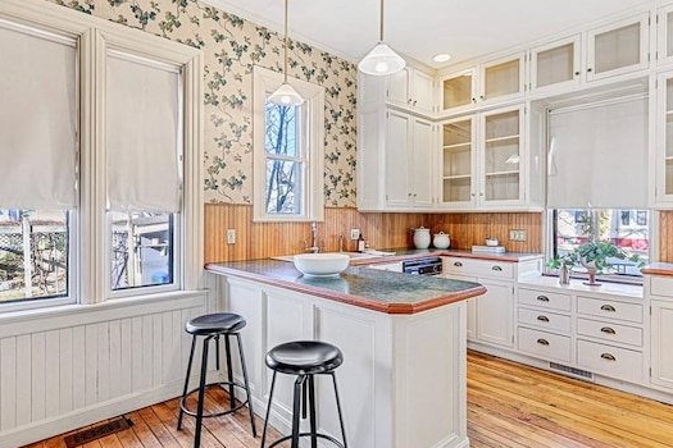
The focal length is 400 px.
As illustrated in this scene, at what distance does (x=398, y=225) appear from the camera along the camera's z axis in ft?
14.6

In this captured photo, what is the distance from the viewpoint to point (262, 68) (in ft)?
10.6

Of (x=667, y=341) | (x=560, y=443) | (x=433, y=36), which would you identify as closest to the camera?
(x=560, y=443)

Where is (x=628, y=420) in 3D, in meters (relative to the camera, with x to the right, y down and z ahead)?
(1.79, 1.21, 2.45)

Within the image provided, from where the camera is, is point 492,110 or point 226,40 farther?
point 492,110

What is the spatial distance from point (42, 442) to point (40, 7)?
243 centimetres

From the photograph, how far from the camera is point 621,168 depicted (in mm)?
3405

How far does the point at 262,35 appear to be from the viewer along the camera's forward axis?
3.22 meters

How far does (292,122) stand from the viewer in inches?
140

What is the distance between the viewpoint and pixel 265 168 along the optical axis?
3.29 metres

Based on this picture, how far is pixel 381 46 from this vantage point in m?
2.13

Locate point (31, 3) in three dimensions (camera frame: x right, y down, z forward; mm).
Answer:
(-1680, -1218, 2175)

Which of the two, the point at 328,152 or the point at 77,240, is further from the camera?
the point at 328,152

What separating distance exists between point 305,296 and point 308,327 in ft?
0.54

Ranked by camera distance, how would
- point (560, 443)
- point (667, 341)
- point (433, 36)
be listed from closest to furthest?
point (560, 443)
point (667, 341)
point (433, 36)

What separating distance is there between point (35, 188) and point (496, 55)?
3.88 metres

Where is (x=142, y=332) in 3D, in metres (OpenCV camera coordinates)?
(-1.27, 0.71, 2.61)

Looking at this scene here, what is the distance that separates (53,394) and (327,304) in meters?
1.70

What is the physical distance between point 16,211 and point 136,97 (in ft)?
3.23

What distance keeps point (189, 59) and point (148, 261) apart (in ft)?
4.77

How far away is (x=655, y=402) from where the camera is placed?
8.87 ft

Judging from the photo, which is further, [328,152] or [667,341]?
[328,152]

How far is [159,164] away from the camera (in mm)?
2726
